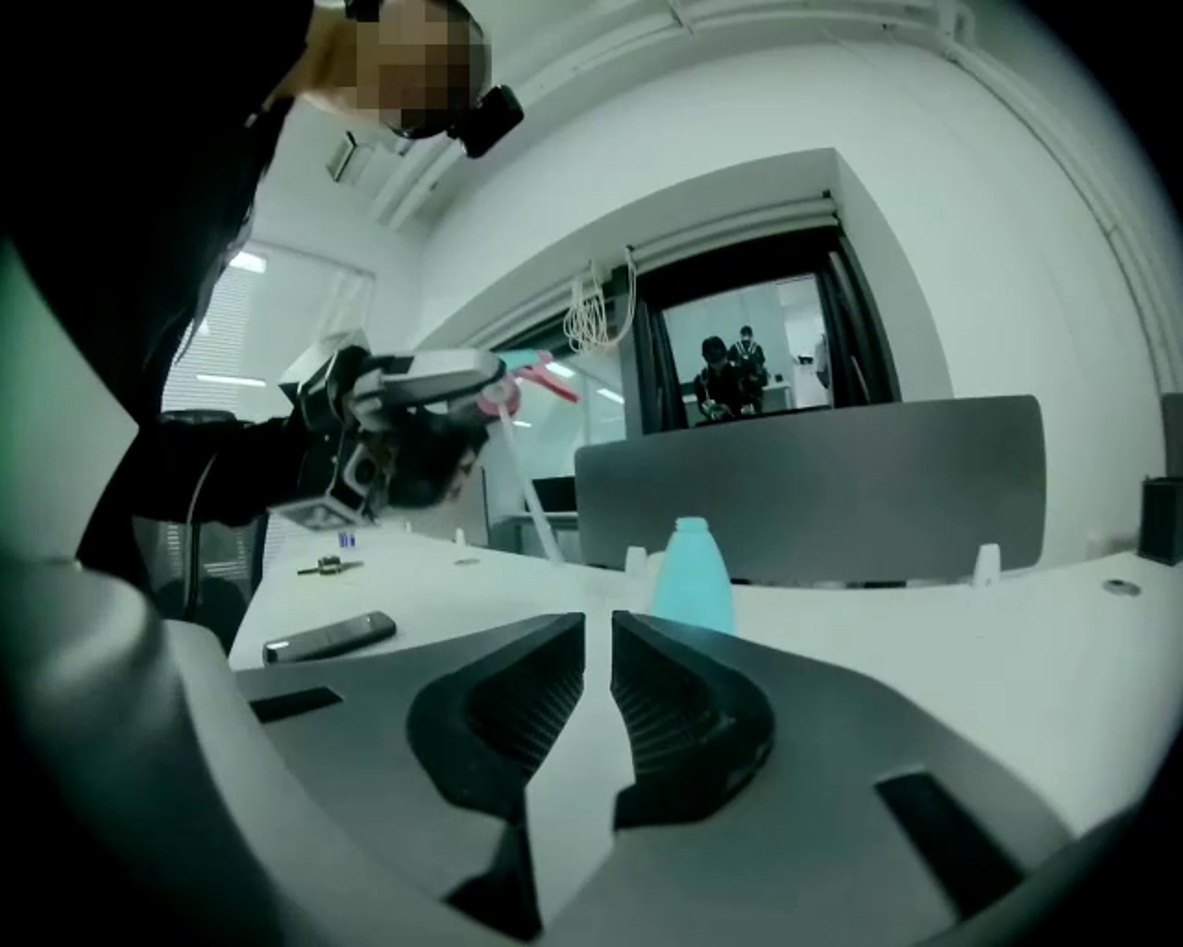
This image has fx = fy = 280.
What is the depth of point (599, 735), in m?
0.165
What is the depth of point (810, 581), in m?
0.320
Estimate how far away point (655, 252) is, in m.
0.778
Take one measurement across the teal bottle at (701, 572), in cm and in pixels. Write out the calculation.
Real span ≈ 5.6 cm
Endpoints: (662, 564), (729, 579)
Span in the image = sqrt((729 - 662)^2 + (579 - 564)^2) = 69 px
